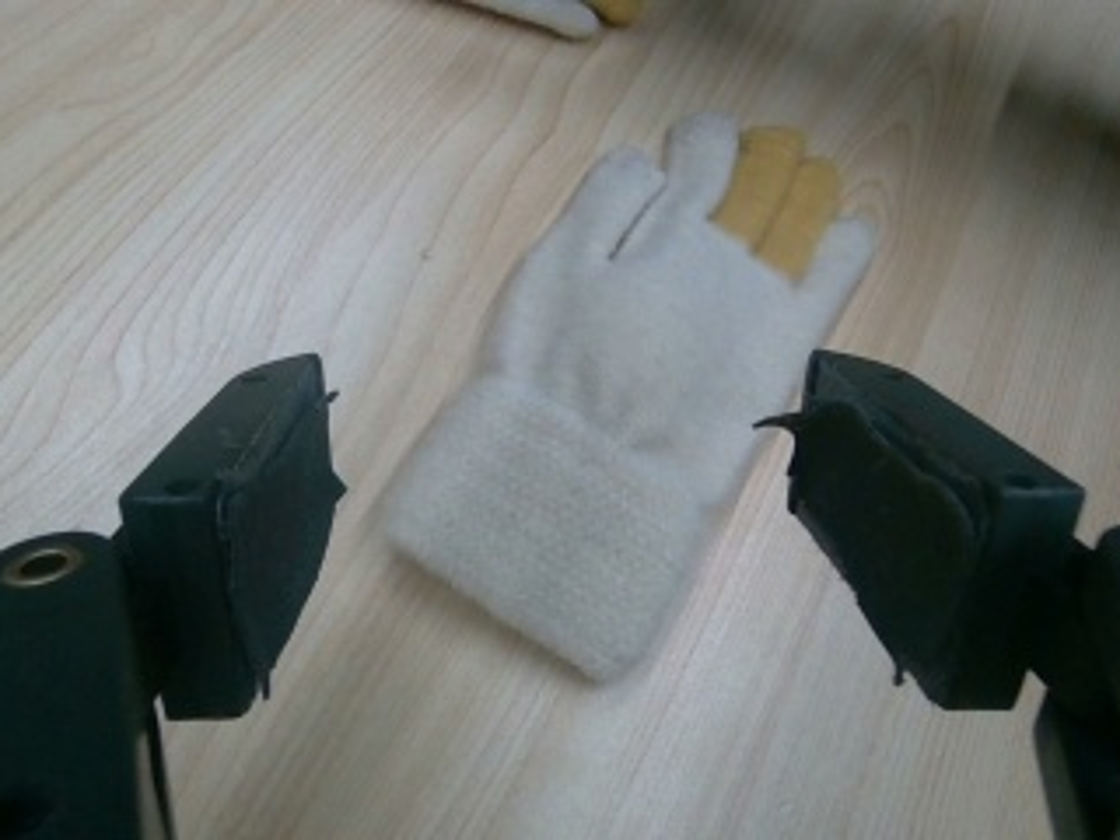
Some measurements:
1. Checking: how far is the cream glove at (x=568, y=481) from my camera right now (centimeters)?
Somewhere near 19.7 cm.
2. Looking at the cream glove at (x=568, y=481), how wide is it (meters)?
About 0.087 m, judging by the image.
